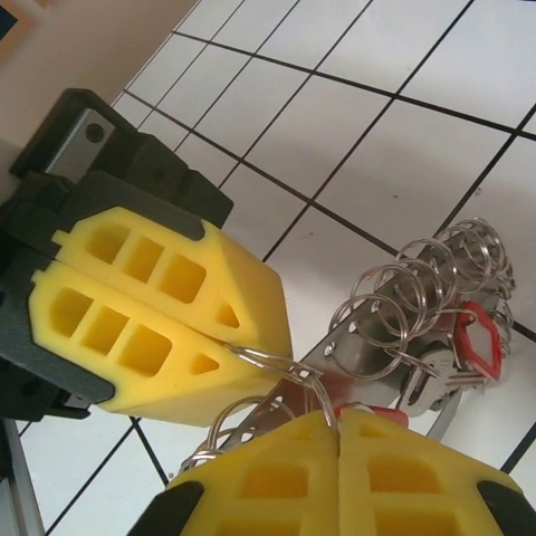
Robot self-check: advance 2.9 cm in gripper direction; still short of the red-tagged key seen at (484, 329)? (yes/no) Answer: Yes.
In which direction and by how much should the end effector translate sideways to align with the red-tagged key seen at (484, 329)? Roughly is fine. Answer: For the fingers to line up with the red-tagged key seen at (484, 329), the hand should shift 5 cm right.
